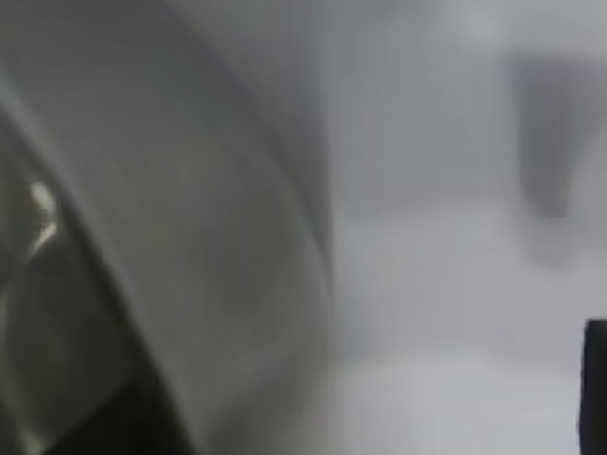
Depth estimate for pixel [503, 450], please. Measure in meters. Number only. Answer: 0.182
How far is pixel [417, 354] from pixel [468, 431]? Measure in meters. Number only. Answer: 0.019
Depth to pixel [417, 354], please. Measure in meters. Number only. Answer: 0.180
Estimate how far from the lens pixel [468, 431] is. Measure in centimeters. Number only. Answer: 18.4
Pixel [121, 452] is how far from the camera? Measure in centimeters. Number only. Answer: 9.0
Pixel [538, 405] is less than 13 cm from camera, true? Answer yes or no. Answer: No
